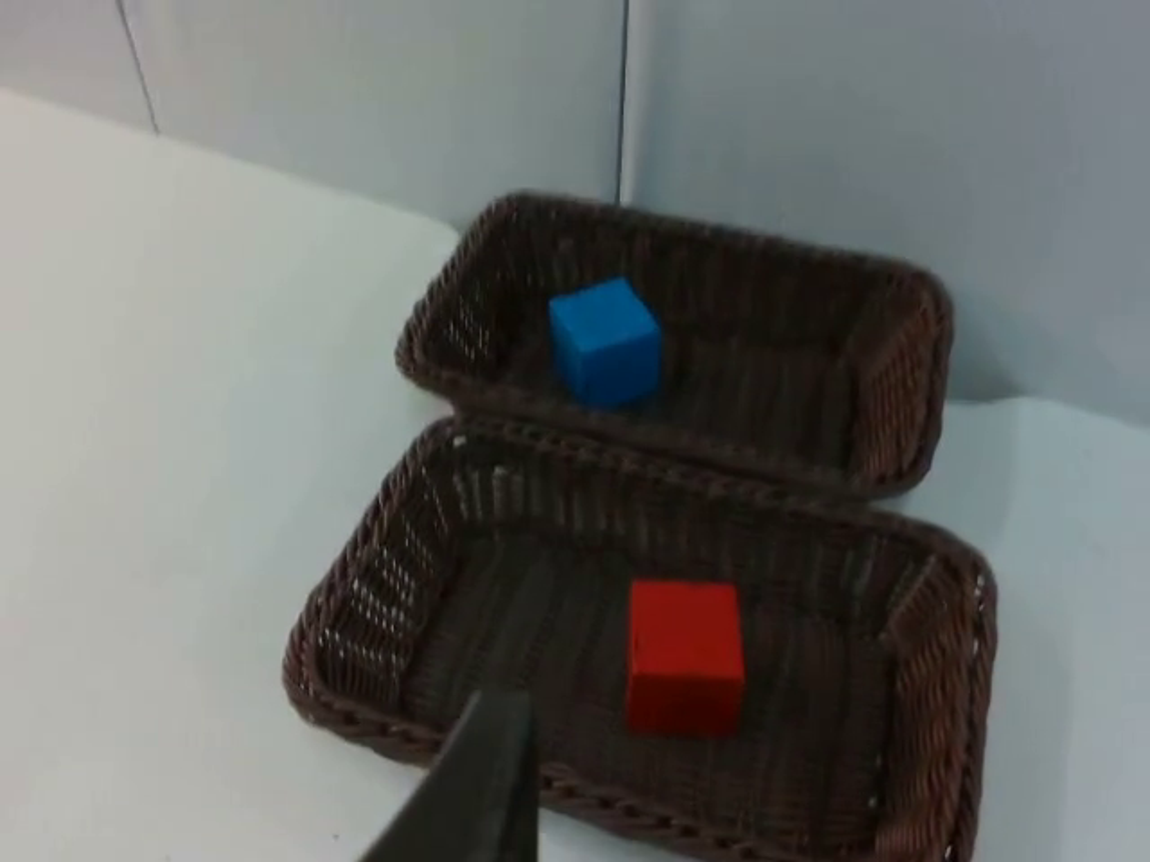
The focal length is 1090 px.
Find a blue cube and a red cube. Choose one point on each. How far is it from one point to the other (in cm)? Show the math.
Blue cube: at (604, 333), depth ≈ 61.2 cm
Red cube: at (685, 654), depth ≈ 47.6 cm
Gap across the image ≈ 15.9 cm
Depth gap = 61.2 − 47.6 = 13.6 cm
Total distance = √(gap across the image² + depth gap²) = √(15.9² + 13.6²) = 20.9 cm
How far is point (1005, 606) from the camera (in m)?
0.570
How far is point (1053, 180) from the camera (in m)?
0.591
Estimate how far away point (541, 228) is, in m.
0.703
